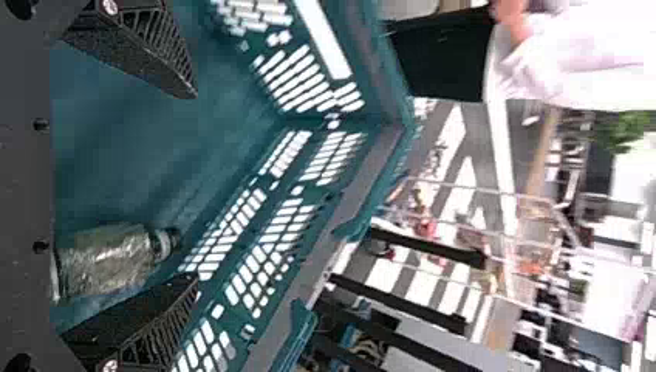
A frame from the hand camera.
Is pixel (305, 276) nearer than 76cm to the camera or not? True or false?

True

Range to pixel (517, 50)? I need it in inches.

Roughly 42in from the viewpoint.

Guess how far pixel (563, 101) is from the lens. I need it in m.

The camera is 1.07m from pixel (563, 101).

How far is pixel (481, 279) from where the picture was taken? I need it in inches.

I'd say 79in.

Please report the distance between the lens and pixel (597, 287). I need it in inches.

I'd estimate 58in.

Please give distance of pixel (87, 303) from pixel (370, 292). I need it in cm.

About 142cm.

